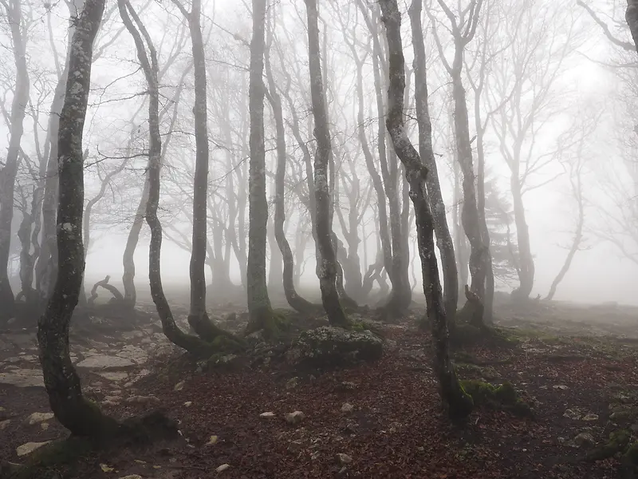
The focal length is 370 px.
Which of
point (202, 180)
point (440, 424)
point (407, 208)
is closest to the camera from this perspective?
point (440, 424)

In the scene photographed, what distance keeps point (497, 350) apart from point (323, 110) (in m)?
7.24

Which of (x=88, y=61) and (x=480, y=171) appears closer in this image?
(x=88, y=61)

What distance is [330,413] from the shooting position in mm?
5746

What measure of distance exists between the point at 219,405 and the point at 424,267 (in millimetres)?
4243

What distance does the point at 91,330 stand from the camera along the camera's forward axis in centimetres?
1165

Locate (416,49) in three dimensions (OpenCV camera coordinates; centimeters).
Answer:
(284, -551, 1073)

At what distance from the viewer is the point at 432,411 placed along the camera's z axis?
5.38 m

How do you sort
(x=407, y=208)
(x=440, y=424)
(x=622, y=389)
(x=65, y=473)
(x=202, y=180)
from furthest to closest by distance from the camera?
(x=407, y=208), (x=202, y=180), (x=622, y=389), (x=440, y=424), (x=65, y=473)

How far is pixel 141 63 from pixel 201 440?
8.80m

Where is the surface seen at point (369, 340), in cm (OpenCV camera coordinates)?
(108, 214, 784)

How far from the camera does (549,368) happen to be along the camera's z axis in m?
7.21

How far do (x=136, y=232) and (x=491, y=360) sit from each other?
15409 millimetres

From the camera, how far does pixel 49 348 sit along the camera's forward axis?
438 centimetres

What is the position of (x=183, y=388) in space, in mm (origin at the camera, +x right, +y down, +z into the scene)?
(-2661, 2911, 7223)

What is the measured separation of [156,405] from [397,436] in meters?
4.31

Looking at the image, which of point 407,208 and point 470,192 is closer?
point 470,192

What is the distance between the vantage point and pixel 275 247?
28625 mm

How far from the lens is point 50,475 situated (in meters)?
3.88

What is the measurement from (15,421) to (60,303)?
307 cm

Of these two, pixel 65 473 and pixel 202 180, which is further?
pixel 202 180

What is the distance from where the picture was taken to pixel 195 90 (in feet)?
33.8

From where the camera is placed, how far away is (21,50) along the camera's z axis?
14.9 metres
